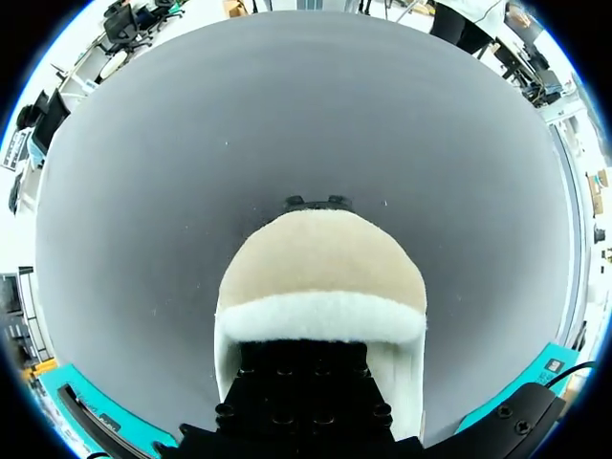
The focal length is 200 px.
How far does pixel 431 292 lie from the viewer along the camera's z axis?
0.468 ft

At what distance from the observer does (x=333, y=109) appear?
0.507 feet

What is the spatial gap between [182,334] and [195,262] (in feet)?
0.228

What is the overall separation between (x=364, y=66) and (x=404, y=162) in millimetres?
128

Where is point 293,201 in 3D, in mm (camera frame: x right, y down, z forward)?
(-8, -24, 146)

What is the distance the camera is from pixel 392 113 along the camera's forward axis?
6.10 inches

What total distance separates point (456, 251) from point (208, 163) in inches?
9.10

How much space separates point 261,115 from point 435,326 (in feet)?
0.802

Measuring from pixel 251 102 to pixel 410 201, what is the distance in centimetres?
16.6

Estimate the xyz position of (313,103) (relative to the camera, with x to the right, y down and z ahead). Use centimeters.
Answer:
(0.8, -11.8, 15.5)

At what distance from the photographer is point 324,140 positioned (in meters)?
0.152

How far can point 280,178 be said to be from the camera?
14.9 cm

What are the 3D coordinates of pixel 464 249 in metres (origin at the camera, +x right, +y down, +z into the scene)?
(0.149, 0.014, 0.145)

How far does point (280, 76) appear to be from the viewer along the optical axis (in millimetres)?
158

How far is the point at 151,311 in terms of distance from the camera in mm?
140

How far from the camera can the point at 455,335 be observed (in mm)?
139

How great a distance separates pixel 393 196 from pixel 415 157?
4.8cm

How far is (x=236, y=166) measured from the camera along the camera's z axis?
5.90 inches
